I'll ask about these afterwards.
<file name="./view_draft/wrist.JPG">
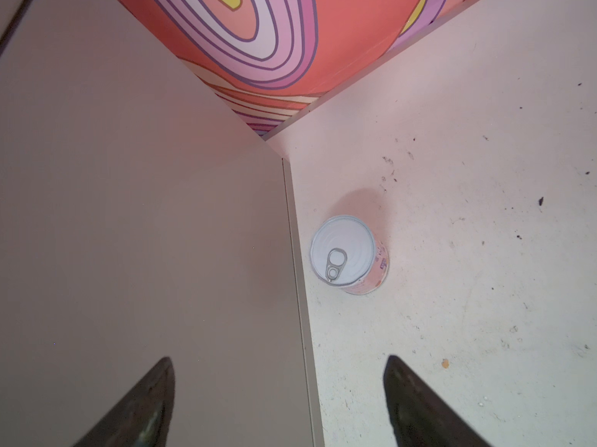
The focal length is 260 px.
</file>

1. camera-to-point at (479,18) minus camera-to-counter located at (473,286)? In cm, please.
9 cm
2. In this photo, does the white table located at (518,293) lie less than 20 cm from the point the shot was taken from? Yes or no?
no
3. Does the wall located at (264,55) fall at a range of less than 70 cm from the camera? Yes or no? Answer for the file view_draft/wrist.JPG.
yes
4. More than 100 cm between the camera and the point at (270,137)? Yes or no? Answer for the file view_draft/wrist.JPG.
no
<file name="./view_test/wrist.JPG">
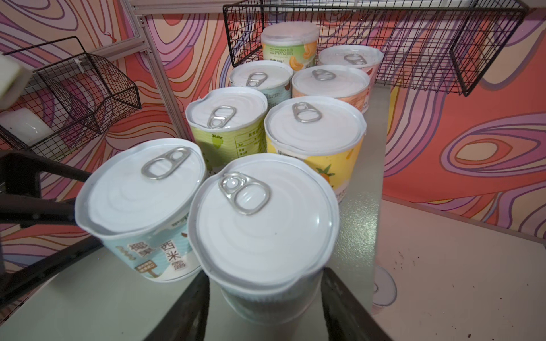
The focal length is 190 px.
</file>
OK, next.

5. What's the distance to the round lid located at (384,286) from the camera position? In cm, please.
38 cm
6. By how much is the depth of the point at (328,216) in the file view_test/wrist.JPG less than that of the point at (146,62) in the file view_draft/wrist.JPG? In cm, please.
13 cm
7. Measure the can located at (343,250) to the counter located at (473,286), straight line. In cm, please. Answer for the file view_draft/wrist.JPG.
13 cm
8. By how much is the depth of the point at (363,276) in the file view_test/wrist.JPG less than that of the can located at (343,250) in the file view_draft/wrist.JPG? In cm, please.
16 cm
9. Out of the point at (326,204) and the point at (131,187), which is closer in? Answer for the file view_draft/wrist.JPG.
the point at (131,187)
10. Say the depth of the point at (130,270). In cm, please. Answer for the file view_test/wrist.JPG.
14 cm
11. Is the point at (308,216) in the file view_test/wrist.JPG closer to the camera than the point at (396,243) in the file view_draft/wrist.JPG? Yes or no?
yes
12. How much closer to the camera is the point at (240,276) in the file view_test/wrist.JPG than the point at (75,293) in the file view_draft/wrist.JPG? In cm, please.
5 cm
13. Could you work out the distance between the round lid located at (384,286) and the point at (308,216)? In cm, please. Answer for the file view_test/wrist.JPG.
41 cm
